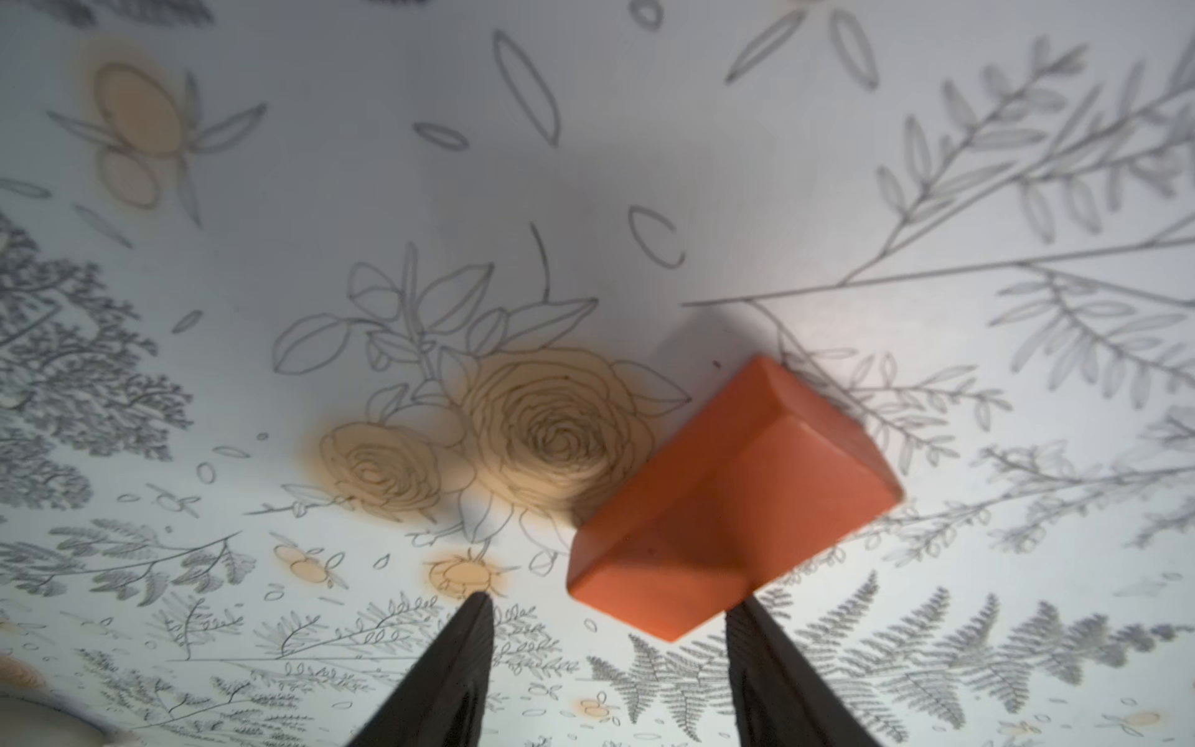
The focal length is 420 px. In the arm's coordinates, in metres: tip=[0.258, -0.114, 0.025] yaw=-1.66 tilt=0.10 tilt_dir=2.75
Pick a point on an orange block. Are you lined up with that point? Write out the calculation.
Orange block: at (730, 504)
Going straight down, the gripper lands at: (604, 607)
Gap right in the picture ~ 0.022 m
Gap up in the picture ~ 0.040 m
Picture right, in the arm's axes = (cos(yaw), sin(yaw)) = (cos(-1.66), sin(-1.66)) = (-0.089, -0.996)
Picture up, in the arm's axes = (-sin(yaw), cos(yaw)) = (0.996, -0.089)
Move = gap right * picture right + gap up * picture up = 0.022 * (-0.089, -0.996) + 0.040 * (0.996, -0.089) = (0.038, -0.025) m
New position = tip + move = (0.258, -0.114) + (0.038, -0.025) = (0.296, -0.139) m
Length of the move = sqrt(0.038**2 + (-0.025)**2) = 0.045 m
Lined up (within 0.02 m)? 0.045 >= 0.02, so no
